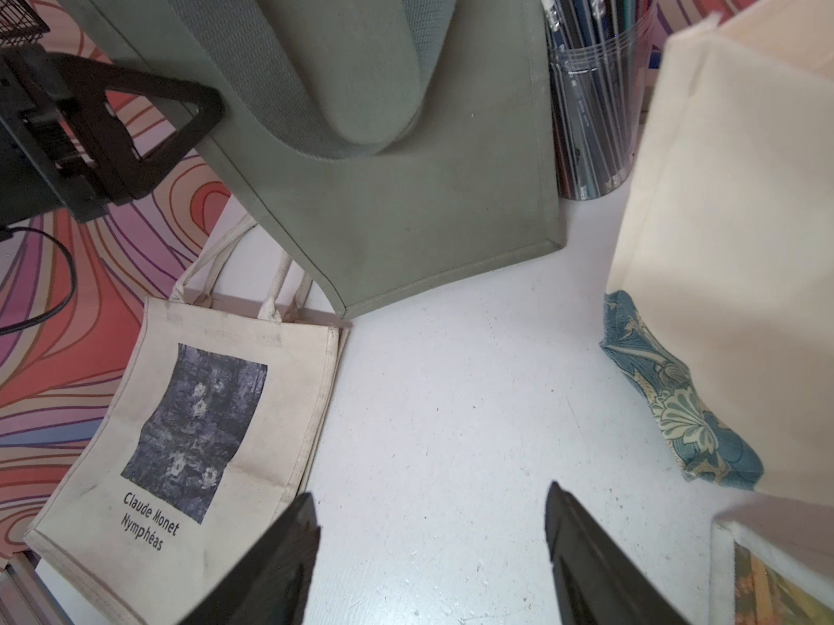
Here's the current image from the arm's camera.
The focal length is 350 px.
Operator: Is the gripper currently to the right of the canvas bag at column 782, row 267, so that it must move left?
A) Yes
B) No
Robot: B
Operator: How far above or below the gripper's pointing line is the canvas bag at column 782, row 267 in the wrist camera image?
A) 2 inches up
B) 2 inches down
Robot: A
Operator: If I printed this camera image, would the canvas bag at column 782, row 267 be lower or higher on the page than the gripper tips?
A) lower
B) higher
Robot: B
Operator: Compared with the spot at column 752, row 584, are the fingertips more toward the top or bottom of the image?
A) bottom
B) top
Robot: B
